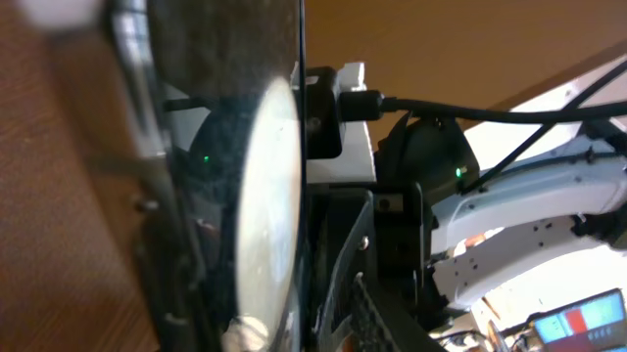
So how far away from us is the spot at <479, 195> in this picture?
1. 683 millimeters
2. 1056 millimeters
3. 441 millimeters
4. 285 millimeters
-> 4. 285 millimeters
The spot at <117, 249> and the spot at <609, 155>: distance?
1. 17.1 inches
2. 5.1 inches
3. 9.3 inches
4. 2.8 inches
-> 1. 17.1 inches
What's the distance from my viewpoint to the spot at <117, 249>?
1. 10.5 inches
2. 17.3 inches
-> 1. 10.5 inches
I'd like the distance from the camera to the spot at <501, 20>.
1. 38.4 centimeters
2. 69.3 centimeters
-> 2. 69.3 centimeters
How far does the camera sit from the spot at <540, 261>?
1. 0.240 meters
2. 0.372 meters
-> 2. 0.372 meters
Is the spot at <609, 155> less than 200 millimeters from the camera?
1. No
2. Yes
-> 1. No
